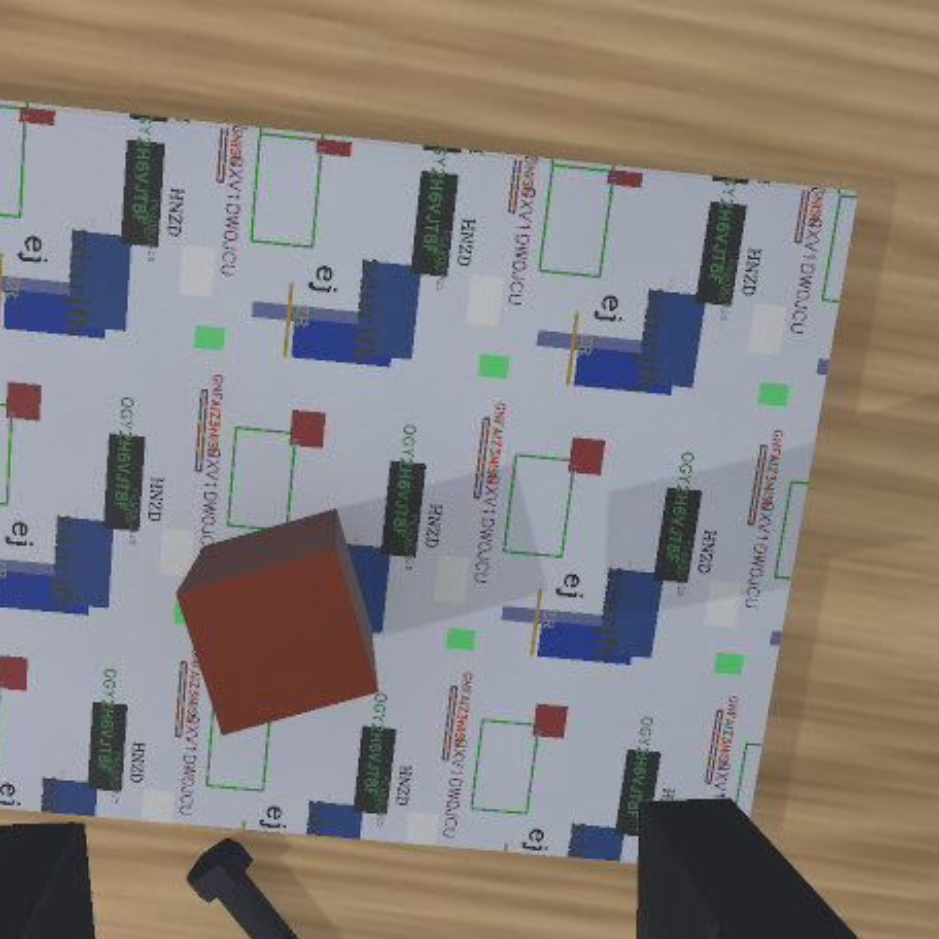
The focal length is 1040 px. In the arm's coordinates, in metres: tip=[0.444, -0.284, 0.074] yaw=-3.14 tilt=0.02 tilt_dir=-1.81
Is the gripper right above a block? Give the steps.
Block: at (279, 622)
Where the gripper would land: (353, 645)
Gap right in the picture ≈ -0.012 m
Gap up in the picture ≈ 0.016 m
Picture right, in the arm's axes = (cos(yaw), sin(yaw)) = (cos(-3.14), sin(-3.14)) = (-1.000, -0.002)
Picture up, in the arm's axes = (-sin(yaw), cos(yaw)) = (0.002, -1.000)
Move = gap right × picture right + gap up × picture up = -0.012 × (-1.000, -0.002) + 0.016 × (0.002, -1.000) = (0.012, -0.016) m
Target = tip + move = (0.444, -0.284) + (0.012, -0.016) = (0.456, -0.300) m
Distance to move = √(0.012² + (-0.016)²) = 0.02000 m
Lined up (within 0.02 m)? 0.02000 ≥ 0.02, so no
